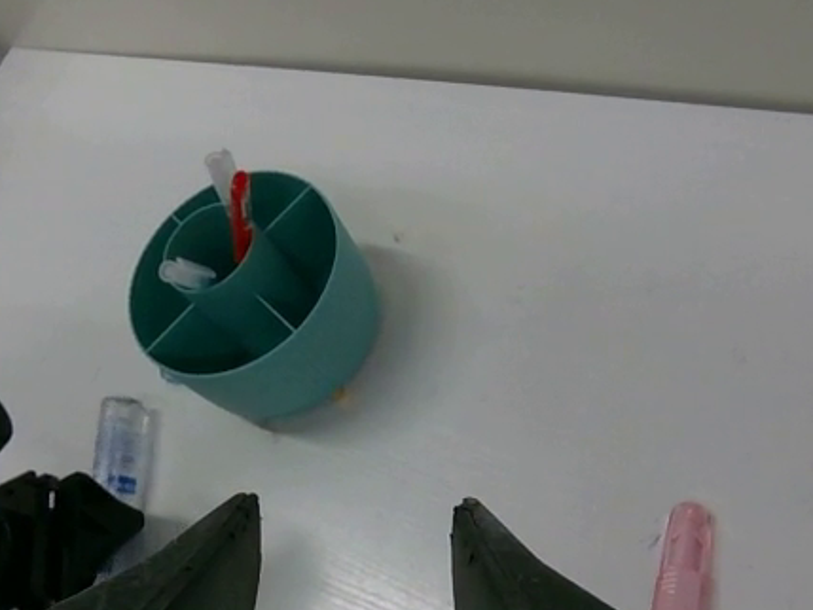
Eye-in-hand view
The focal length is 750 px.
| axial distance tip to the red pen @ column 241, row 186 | 27.2 centimetres. |
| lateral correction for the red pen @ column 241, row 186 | Left. |
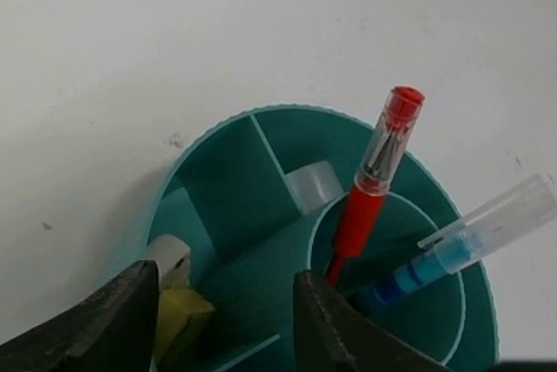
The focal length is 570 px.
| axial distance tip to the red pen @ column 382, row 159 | 3.3 centimetres. |
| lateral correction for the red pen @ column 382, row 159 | Right. |
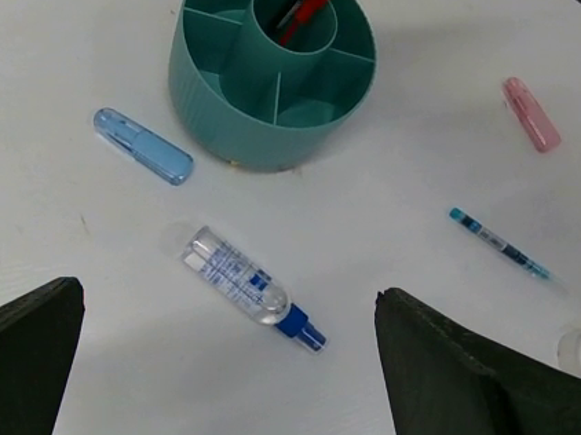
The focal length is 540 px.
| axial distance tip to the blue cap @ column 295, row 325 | 12.5 centimetres. |
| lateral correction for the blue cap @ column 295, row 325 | Right. |
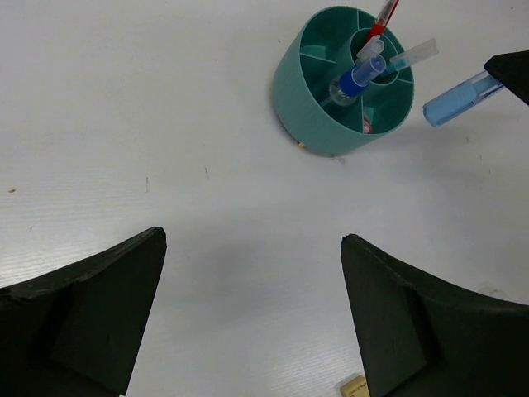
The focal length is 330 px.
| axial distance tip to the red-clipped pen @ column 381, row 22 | 25.4 centimetres. |
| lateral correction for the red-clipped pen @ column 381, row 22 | Right. |
